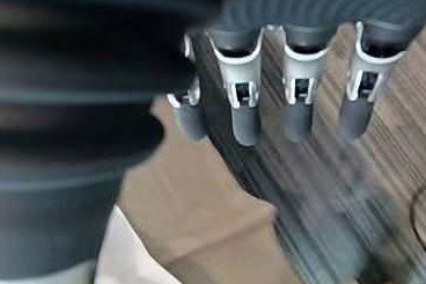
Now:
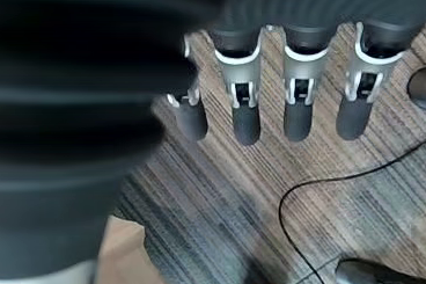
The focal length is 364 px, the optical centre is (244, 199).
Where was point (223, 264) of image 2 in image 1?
[340, 254]
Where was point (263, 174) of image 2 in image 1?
[397, 166]
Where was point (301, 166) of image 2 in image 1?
out of view
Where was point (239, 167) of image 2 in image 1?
[370, 155]
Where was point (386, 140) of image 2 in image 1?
out of view
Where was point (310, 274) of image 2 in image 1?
out of view
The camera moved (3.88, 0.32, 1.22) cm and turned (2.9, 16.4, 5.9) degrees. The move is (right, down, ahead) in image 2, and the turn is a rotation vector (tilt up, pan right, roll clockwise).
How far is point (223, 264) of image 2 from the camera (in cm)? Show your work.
In image 1: (340, 254)
Lens distortion: small
Without the rotation = (340, 254) rotated by (-2.9, -16.4, -5.9) degrees = (240, 266)
Disparity in x = 240 - 223 = 17 px
Pixels from centre = 240 - 244 = -4 px
Depth = (focal length × move right - pixels from centre × move ahead) / disparity = (364 × 3.88 - (-4) × 1.22) / 17 = (1412.32 - (-4.88)) / 17 = 1417.2 / 17 = 83.4 cm
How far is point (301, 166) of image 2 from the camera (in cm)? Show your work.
In image 1: out of view, so can't triangulate
Depth ≈ 71.8 cm
